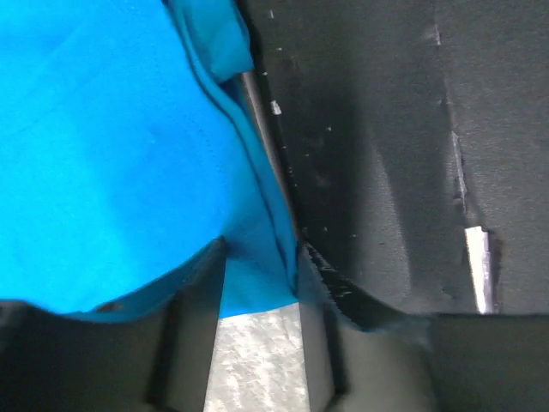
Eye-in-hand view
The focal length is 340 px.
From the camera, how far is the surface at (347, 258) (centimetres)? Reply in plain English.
The camera sees the surface at (347, 258) at a depth of 14.0 centimetres.
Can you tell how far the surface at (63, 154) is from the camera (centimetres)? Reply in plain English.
The surface at (63, 154) sits 15.7 centimetres from the camera.
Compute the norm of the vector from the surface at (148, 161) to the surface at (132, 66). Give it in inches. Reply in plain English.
As the crow flies, the surface at (148, 161) to the surface at (132, 66) is 1.5 inches.
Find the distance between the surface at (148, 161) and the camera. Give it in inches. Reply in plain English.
Relative to the camera, the surface at (148, 161) sits at a depth of 5.8 inches.
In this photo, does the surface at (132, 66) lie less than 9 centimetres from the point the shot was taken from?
No
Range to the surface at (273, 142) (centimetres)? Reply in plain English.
Along the camera's viewing axis, the surface at (273, 142) is 13.5 centimetres out.
